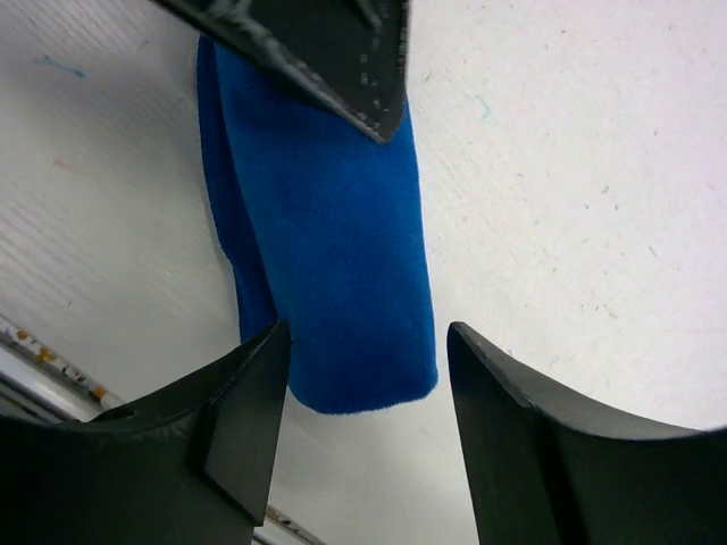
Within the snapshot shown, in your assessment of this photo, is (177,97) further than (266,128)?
Yes

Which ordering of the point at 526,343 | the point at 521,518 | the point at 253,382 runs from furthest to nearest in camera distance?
the point at 526,343 → the point at 253,382 → the point at 521,518

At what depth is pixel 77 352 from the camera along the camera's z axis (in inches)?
6.85

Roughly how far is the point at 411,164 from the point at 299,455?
5.74 inches

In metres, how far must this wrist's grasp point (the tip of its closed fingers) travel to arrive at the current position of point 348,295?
0.014

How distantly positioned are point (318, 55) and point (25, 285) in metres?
0.143

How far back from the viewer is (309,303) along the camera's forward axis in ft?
0.493

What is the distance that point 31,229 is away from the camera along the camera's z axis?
166mm

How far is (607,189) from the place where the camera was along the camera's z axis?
29.0cm

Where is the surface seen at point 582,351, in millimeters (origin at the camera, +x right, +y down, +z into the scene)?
(135, 46, 287)

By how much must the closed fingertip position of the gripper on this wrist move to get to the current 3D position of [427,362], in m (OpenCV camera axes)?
(0.021, 0.011, 0.007)

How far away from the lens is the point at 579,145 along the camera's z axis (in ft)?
0.913

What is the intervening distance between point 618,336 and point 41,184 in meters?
0.330

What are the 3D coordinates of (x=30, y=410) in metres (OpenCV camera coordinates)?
(-0.131, 0.050, 0.168)

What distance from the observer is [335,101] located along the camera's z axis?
0.388ft

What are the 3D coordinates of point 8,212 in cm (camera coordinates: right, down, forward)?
(-13.4, -2.5, 16.3)

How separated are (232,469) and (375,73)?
0.106 m

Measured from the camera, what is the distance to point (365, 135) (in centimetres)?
14.6

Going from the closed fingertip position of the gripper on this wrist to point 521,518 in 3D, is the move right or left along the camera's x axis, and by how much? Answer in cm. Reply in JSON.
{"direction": "right", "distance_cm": 2.8}

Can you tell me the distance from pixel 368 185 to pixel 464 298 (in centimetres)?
12.0

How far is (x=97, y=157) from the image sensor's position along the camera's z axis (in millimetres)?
174

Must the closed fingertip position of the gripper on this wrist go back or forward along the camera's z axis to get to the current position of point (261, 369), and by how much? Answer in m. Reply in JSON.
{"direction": "back", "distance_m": 0.038}

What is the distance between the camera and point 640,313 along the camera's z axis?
1.014ft

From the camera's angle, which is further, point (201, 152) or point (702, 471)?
point (201, 152)

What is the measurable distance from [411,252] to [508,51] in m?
0.169

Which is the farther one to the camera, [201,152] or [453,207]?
[453,207]

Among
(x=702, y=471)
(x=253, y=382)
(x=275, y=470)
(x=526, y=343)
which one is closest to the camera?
(x=702, y=471)
